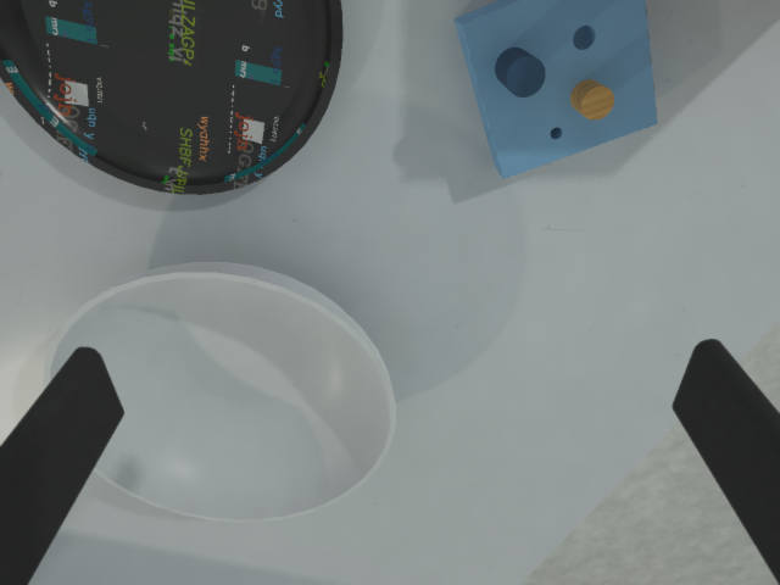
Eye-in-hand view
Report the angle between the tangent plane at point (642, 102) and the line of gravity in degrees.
90
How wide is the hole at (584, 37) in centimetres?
1
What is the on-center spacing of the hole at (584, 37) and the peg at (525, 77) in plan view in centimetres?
3
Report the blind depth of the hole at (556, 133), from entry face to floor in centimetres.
1
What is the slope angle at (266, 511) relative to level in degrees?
80
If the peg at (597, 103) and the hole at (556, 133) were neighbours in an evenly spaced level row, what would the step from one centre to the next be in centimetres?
2
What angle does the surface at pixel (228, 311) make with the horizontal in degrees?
4
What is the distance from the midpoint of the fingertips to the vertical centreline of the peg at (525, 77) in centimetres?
6
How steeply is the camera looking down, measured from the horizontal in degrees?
57
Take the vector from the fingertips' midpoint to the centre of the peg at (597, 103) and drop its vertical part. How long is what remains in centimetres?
9
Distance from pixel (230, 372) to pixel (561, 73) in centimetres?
25
